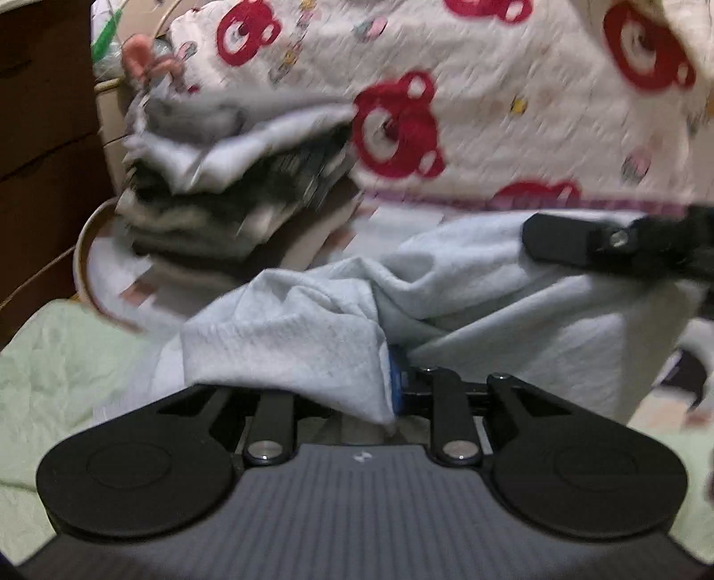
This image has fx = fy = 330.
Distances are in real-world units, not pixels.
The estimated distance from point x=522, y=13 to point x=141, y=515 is 0.757 metres.
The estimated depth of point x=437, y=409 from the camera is 0.077 metres.
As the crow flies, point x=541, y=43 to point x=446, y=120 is 0.263 metres.
